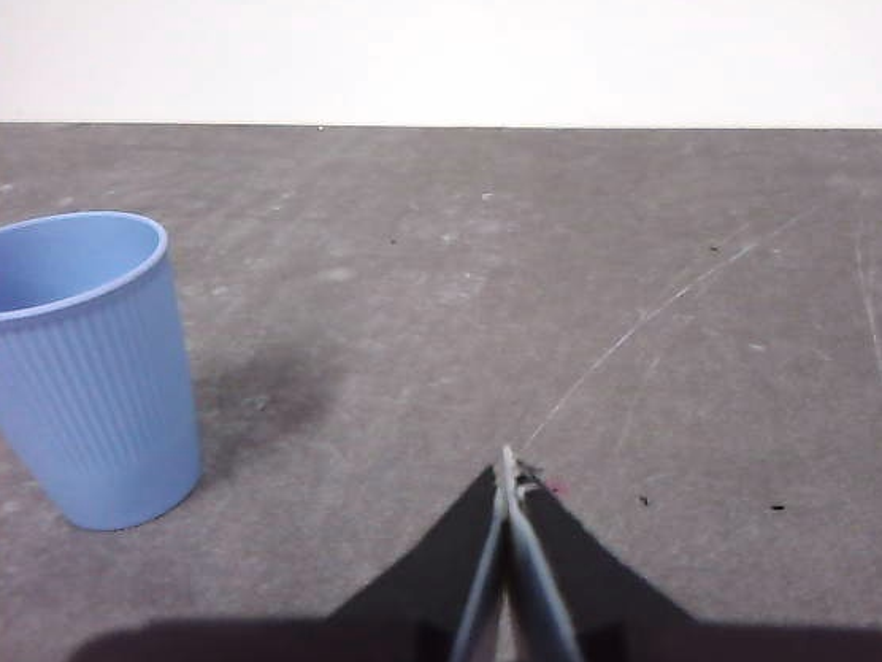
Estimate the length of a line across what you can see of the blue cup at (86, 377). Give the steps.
Physical size ≈ 12.3 cm
Edges: (63, 214), (108, 528)
Apparent size = √((108 − 63)² + (528 − 214)²) = 317 px
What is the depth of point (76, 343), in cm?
23.3
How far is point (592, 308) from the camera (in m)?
0.422
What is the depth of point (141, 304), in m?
0.247
